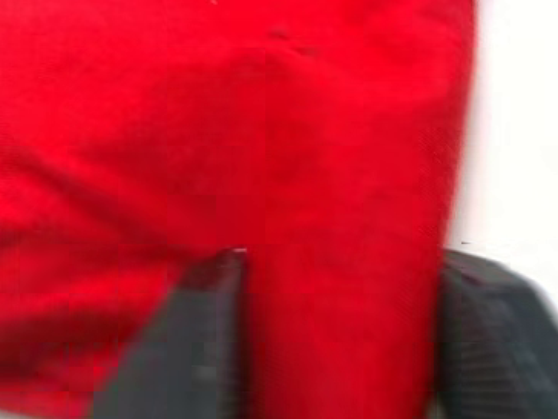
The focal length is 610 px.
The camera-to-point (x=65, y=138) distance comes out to 103 mm.
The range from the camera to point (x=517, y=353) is 66 mm.
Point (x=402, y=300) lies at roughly 80 mm from the camera.
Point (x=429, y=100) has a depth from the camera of 94 mm.
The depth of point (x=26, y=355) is 99 mm.
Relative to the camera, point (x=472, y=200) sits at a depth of 104 mm.
